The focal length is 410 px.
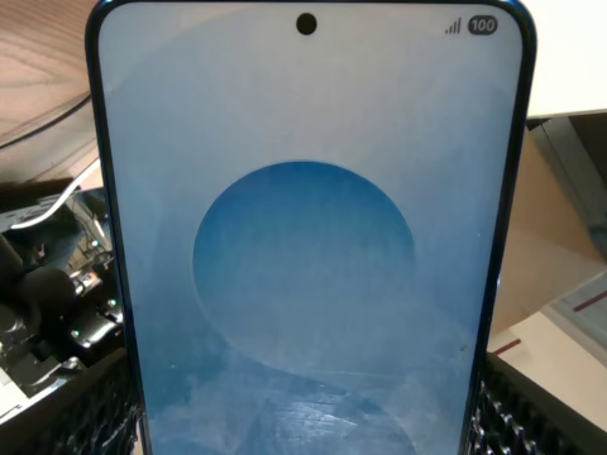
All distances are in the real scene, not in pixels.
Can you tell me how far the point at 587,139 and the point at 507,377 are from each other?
3.260ft

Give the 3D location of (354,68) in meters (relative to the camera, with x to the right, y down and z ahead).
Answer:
(0.009, -0.027, 0.069)

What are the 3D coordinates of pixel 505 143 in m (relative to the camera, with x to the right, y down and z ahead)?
(0.036, -0.015, 0.072)

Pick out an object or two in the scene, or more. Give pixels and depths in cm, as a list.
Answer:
- phone [306,253]: 7.9 cm

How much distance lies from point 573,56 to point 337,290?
735 mm

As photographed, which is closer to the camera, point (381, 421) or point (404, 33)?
point (404, 33)

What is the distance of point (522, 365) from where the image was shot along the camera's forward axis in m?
2.735

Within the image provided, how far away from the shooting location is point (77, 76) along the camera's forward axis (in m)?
0.355

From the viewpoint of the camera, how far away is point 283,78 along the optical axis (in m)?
0.070

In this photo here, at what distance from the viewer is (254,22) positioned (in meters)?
0.067

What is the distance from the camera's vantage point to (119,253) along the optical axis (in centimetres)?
8.0

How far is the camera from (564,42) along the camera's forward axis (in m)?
0.622

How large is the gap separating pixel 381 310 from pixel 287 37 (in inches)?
2.09

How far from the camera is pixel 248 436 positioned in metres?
0.093

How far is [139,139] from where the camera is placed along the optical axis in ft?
0.241

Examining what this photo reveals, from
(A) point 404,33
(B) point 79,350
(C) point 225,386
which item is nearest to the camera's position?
(A) point 404,33

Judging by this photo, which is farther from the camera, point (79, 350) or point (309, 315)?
point (79, 350)
